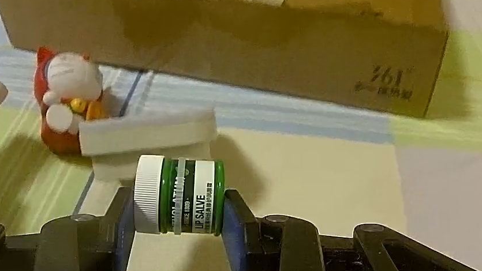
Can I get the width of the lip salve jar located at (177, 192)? ~2.6 centimeters
